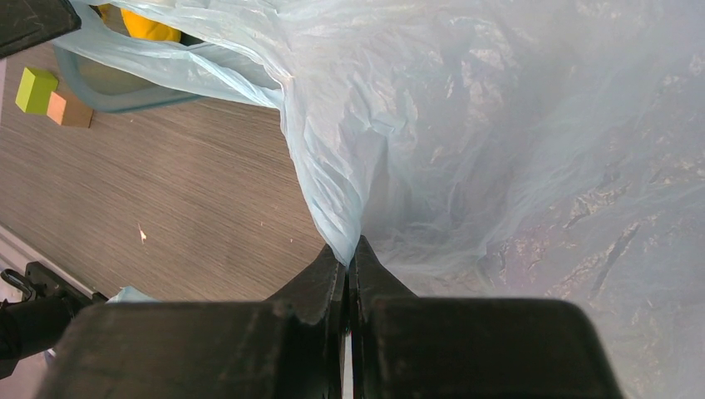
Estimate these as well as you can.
<question>Range to the spot at (x=78, y=130)? In millimetres, please.</question>
<answer>434</answer>
<question>How far does the spot at (x=209, y=143) lie from the point of view of this shot? In millimetres, please.</question>
<answer>350</answer>
<question>Give me the range from the camera to the spot at (x=267, y=158). In millimetres, please.</question>
<answer>324</answer>
<question>Could you check which is nearer to the camera, the spot at (x=41, y=274) or the spot at (x=81, y=105)?</question>
<answer>spot at (x=81, y=105)</answer>
<question>Which of the spot at (x=557, y=140) and the spot at (x=75, y=325) is at the greater distance from the camera?</question>
<answer>spot at (x=557, y=140)</answer>
<question>How far is the spot at (x=75, y=325) located from the spot at (x=81, y=105)? In millimetres, please.</question>
<answer>484</answer>
<question>Determine the distance from the spot at (x=557, y=140) to the spot at (x=78, y=130). In millimetres, please.</question>
<answer>513</answer>
